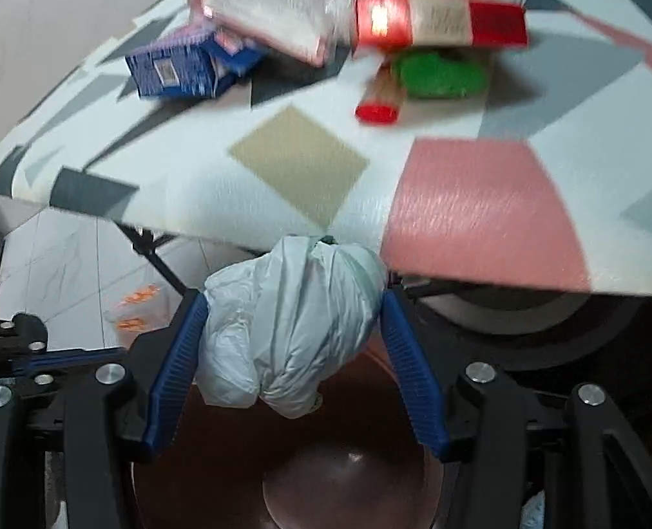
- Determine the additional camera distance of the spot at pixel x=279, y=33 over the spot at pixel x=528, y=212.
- 0.087 m
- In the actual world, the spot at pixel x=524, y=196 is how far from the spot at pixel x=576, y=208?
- 0.023 m
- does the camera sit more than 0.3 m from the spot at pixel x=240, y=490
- Yes
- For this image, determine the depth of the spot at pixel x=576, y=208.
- 0.133 m
